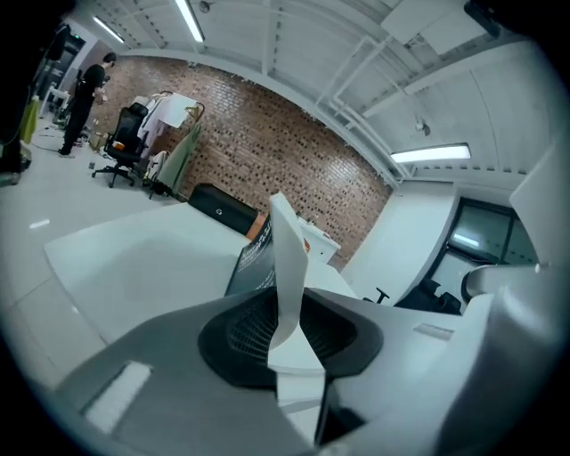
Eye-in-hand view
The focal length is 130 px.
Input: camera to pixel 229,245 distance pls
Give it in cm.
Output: around 33.7 centimeters
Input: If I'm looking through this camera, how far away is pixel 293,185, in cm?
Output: around 215.3 centimeters
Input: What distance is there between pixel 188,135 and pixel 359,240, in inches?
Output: around 136.6 inches
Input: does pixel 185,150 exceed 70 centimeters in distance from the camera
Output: yes
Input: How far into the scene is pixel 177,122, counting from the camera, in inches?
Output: around 50.7 inches
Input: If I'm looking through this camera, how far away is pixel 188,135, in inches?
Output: around 53.7 inches
